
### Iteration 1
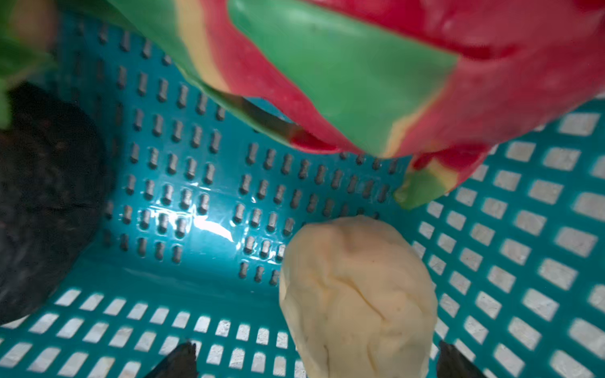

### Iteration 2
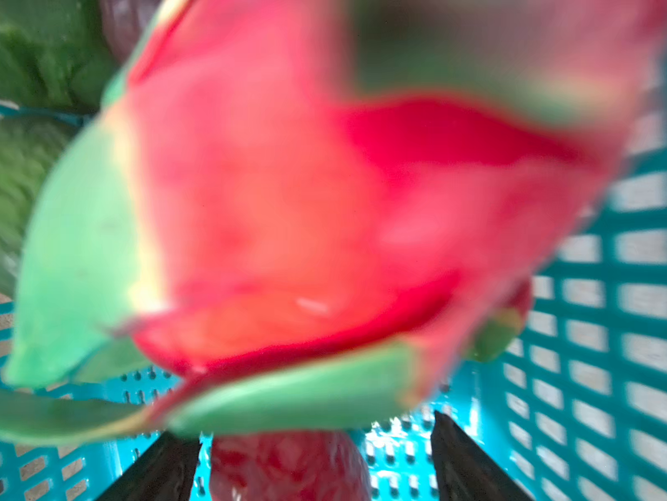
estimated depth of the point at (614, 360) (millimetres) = 71
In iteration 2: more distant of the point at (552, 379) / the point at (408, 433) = point at (408, 433)
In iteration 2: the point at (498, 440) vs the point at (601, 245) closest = point at (601, 245)
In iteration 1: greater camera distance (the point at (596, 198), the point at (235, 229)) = point at (235, 229)
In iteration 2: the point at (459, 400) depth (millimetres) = 124
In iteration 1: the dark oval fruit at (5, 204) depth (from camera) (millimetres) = 93
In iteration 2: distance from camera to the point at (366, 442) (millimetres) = 131
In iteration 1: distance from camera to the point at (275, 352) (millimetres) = 140
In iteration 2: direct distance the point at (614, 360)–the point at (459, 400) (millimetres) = 65
